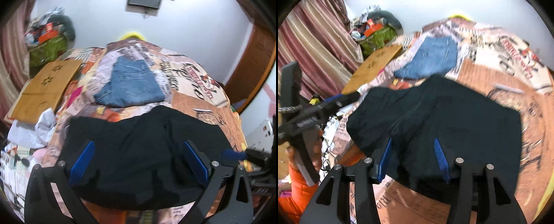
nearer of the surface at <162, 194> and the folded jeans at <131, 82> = surface at <162, 194>
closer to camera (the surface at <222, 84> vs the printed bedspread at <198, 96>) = printed bedspread at <198, 96>
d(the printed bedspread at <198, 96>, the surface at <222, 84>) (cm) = 232
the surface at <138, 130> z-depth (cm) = 25
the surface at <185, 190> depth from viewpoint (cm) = 14
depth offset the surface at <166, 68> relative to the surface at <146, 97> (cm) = 20
